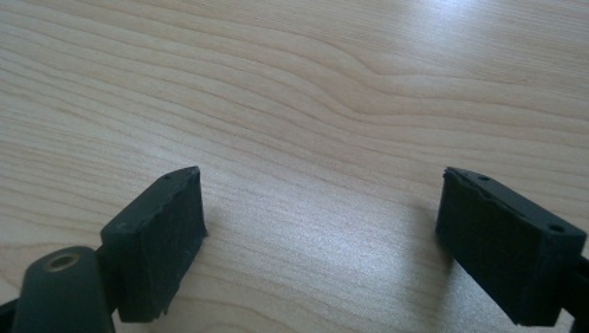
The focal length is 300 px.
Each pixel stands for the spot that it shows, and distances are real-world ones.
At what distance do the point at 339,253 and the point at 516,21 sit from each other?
155mm

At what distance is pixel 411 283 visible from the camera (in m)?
0.094

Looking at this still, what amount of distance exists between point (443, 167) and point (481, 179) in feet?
0.117

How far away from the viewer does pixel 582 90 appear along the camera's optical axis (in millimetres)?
132

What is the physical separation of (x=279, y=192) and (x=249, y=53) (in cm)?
7.4

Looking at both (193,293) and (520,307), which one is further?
(193,293)

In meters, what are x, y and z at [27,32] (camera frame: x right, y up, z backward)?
(-0.135, 0.067, -0.152)

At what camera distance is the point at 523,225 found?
0.061m

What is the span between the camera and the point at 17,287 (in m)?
0.092

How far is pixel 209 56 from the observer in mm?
143

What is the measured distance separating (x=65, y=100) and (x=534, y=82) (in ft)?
0.680

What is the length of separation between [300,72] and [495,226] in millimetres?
99

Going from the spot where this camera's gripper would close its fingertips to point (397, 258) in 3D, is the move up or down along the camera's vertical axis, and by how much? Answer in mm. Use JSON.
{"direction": "down", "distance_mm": 24}

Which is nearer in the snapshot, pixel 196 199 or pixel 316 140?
pixel 196 199

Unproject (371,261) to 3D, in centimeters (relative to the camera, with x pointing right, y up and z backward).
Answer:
(2.5, -3.1, -9.8)

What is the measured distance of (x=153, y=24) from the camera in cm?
15.5

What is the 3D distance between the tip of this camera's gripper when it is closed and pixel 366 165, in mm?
20

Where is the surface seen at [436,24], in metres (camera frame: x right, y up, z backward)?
(0.073, 0.073, -0.154)

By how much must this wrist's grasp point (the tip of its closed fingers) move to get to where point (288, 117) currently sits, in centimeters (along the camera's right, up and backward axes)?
(-1.1, 2.7, -1.3)

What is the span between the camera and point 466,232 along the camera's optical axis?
0.254ft

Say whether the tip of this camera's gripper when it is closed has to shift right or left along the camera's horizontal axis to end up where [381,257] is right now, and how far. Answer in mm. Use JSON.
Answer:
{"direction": "right", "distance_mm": 20}

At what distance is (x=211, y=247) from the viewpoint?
0.327 feet

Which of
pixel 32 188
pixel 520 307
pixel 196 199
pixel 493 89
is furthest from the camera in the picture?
pixel 493 89

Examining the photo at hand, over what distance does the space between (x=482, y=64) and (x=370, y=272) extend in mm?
113

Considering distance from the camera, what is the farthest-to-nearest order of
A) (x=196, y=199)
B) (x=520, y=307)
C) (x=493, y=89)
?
(x=493, y=89) → (x=196, y=199) → (x=520, y=307)

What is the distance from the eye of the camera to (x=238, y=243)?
0.100 m

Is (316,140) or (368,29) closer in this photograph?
(316,140)
